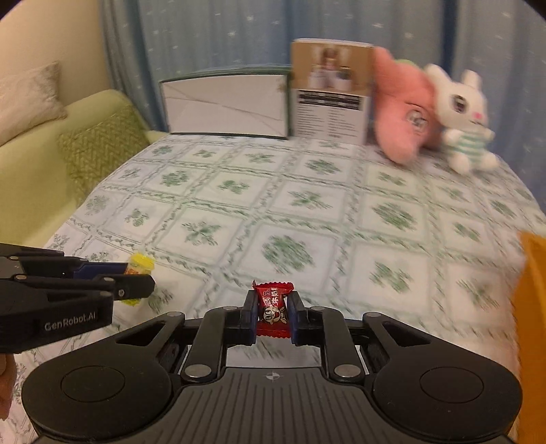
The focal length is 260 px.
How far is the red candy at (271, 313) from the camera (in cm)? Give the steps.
Physical span: about 3.1 cm
Edges: (271, 337), (273, 282)
Span in pixels = sqrt((273 - 271)^2 + (337 - 282)^2) = 55 px
Distance from the camera = focal length * physical span / span in pixels = 260 * 3.1 / 55 = 14.7 cm
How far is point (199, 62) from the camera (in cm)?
80.4
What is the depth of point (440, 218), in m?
0.26
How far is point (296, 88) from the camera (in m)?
0.38
